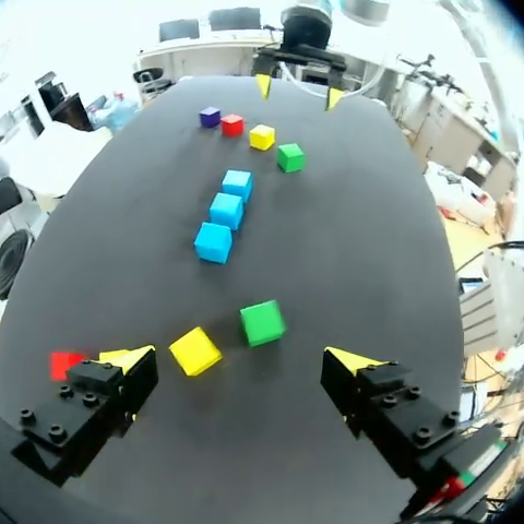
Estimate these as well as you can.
Would the purple cube @ x=210, y=117 need a longer hook than the yellow plastic cube @ x=195, y=352 to pull it in to the camera?
yes

If an editor dragged the two together until they overlapped, respecting occlusion by depth, which of the end blue cube @ x=212, y=242 or the purple cube @ x=210, y=117 would get covered?
the purple cube

Taking the top-left corner as the origin, which would have the maximum y pixel coordinate, the yellow plastic cube @ x=195, y=352 or the end blue cube @ x=212, y=242?
the yellow plastic cube

If the picture were flipped upside down, would the end blue cube @ x=212, y=242 be above the yellow plastic cube @ x=195, y=352?
no

